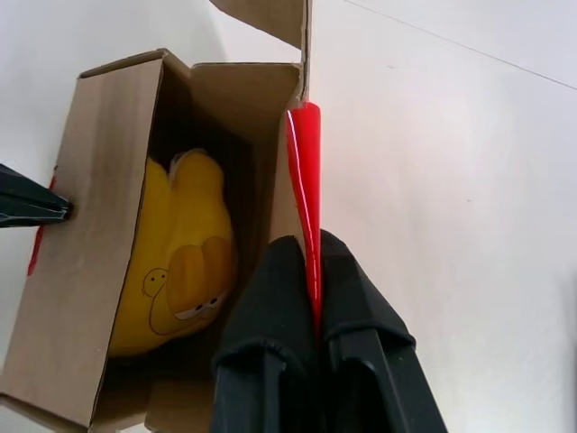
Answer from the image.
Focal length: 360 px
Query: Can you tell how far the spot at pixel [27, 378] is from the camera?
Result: approx. 0.134 meters
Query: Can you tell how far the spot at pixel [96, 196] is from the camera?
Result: approx. 0.146 meters
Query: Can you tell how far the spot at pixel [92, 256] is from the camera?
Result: approx. 0.139 meters
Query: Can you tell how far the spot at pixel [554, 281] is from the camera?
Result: approx. 0.223 meters
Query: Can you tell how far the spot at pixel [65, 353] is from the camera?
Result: approx. 0.129 meters
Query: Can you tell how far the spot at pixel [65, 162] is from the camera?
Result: approx. 0.160 meters
